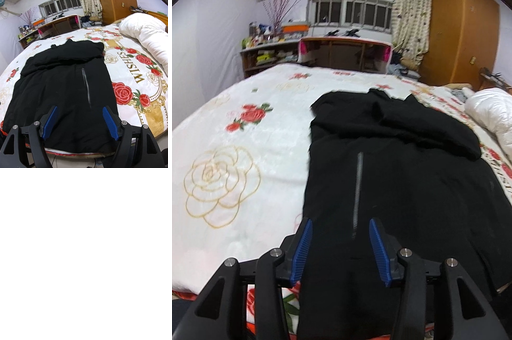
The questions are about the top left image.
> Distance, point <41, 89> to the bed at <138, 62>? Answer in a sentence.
It's about 49.1cm.
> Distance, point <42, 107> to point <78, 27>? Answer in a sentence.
It's about 177.3cm.
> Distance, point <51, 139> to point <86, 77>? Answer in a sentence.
It's about 22.4cm.
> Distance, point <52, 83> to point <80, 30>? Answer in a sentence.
It's about 115.1cm.
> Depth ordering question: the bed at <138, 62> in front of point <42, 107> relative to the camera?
No.
